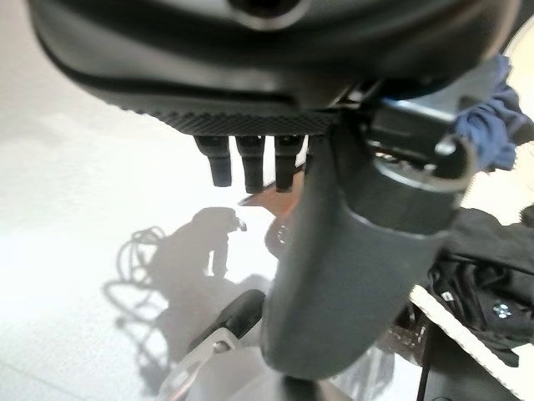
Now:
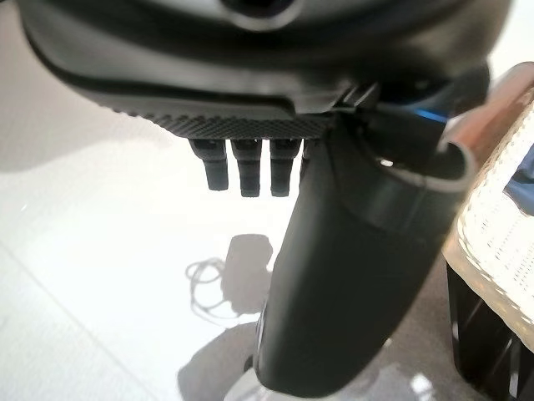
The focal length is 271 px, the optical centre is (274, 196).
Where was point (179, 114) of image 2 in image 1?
on the gripper
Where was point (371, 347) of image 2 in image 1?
on the gripper
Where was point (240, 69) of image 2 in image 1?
on the gripper
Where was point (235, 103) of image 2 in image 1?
on the gripper
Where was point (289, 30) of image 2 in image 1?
on the gripper
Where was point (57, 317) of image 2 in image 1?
out of view
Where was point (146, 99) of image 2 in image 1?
on the gripper
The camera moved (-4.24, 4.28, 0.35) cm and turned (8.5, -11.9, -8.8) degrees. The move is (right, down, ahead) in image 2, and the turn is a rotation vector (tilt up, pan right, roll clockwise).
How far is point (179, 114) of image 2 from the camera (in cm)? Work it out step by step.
Same point in image 1: it moves with the camera, so can't triangulate
Estimated depth ≈ 7.1 cm
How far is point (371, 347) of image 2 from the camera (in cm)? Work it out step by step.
Same point in image 1: it moves with the camera, so can't triangulate
Estimated depth ≈ 9.3 cm
